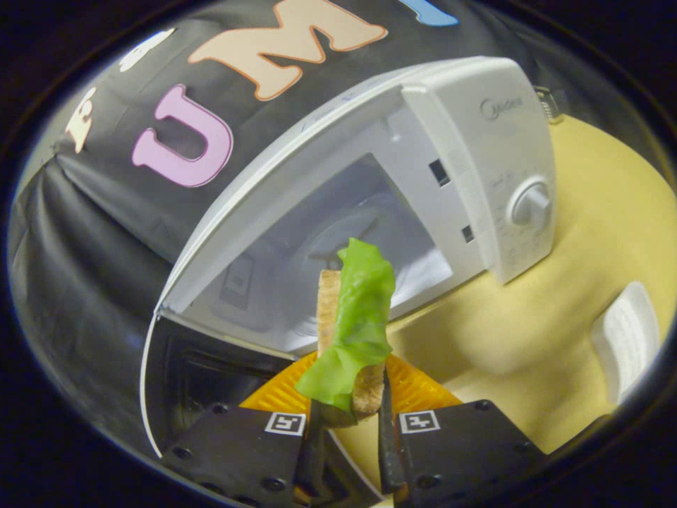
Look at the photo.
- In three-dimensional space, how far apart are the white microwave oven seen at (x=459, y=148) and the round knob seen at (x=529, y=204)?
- 7.8 centimetres
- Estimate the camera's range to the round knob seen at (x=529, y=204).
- 11.5 centimetres
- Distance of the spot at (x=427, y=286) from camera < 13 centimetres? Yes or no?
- no
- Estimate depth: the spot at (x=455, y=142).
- 9.5 centimetres
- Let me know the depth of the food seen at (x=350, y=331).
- 10.0 centimetres
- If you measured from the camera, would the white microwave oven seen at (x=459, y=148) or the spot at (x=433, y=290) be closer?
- the white microwave oven seen at (x=459, y=148)
